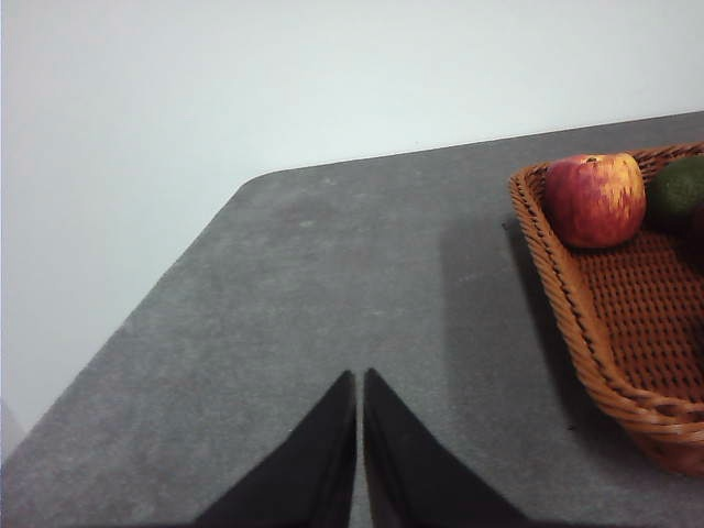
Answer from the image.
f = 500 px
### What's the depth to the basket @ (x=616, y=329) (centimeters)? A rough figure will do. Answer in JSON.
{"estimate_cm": 30}

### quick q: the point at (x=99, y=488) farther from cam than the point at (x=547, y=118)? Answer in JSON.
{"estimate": false}

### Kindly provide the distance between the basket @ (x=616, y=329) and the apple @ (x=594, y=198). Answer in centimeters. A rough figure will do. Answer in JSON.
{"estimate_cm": 10}

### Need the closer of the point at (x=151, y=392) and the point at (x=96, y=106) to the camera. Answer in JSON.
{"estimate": "point at (x=151, y=392)"}

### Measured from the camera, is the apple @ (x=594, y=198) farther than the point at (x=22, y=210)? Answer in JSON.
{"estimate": false}

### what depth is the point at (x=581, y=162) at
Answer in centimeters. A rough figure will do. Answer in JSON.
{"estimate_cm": 36}

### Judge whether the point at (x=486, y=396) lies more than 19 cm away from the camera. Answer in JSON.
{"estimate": true}

